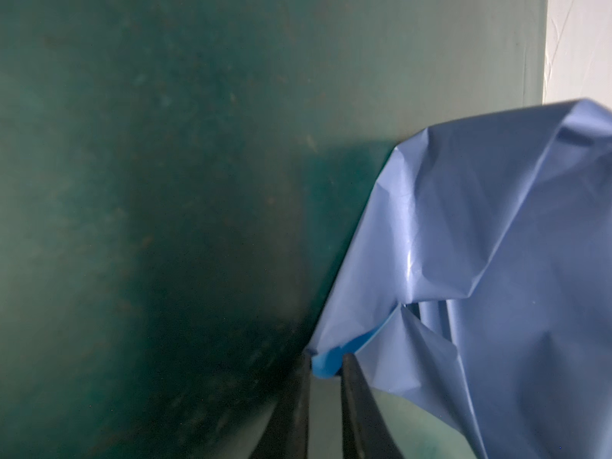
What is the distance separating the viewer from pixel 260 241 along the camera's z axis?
8.2 centimetres

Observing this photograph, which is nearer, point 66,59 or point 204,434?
point 66,59

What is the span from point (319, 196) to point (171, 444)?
0.261 ft

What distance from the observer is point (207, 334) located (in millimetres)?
74

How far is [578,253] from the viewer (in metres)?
0.08

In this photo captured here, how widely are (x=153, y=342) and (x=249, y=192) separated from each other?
43 millimetres

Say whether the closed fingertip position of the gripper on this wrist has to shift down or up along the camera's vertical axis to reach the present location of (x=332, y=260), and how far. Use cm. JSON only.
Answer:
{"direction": "up", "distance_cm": 3.6}

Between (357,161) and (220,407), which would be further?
(357,161)

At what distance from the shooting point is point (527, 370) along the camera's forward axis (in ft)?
0.32

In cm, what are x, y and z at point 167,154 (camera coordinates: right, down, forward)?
(-3.3, -1.7, 6.4)

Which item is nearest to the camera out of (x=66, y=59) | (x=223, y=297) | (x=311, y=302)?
(x=66, y=59)

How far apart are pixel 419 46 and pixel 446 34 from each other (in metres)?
0.04

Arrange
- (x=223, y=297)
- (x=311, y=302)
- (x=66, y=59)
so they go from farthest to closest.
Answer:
(x=311, y=302) → (x=223, y=297) → (x=66, y=59)

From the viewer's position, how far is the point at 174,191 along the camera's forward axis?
65 mm

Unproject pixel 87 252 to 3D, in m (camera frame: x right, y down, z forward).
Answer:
(-0.045, 0.004, 0.056)

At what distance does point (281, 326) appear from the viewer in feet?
0.30

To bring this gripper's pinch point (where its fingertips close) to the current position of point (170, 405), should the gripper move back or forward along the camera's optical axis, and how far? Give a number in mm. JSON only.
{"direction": "back", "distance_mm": 26}

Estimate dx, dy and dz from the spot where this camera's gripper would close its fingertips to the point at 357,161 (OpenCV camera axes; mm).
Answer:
(17, -75, 12)

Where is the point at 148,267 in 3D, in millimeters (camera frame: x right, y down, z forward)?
(-37, 8, 63)

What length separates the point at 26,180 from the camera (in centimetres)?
5.0

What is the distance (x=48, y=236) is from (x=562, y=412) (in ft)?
0.53

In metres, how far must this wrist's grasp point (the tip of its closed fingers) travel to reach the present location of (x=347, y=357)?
0.01

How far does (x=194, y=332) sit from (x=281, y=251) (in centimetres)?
3.3

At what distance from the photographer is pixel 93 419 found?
0.06 metres

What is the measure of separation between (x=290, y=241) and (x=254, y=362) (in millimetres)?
38

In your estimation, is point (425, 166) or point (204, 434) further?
point (425, 166)

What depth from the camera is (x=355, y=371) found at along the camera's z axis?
0.09 m
